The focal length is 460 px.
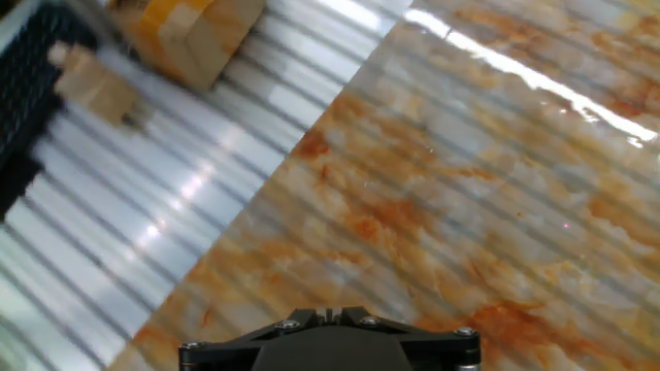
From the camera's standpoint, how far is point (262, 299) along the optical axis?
1.720ft

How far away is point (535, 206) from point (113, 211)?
501 millimetres

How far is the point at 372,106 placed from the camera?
585 mm

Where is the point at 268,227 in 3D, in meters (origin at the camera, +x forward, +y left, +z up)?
(0.550, 0.077, -0.041)

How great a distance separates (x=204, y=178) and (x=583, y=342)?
0.460 meters

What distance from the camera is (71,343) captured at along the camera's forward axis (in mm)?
534

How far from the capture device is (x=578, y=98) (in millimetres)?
556

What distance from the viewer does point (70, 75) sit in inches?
22.28

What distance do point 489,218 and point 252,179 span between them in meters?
0.283

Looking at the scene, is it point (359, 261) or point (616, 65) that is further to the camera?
point (616, 65)

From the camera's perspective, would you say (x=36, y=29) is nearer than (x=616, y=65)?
No

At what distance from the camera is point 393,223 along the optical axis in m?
0.535

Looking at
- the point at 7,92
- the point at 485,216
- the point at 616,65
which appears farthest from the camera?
the point at 7,92

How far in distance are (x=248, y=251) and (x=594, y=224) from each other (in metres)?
0.387

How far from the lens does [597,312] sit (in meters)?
0.481

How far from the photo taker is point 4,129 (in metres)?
0.615

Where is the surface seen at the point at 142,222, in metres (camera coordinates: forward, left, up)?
(0.571, 0.234, -0.036)

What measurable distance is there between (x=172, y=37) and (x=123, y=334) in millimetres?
337

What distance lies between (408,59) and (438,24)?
0.065 metres

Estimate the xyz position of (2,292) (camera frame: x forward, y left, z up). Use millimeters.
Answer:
(564, 402, -121)

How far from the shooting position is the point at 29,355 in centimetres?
53.6

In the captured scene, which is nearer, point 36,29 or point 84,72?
point 84,72

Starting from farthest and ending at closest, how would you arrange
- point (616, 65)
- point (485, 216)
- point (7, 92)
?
point (7, 92) → point (616, 65) → point (485, 216)
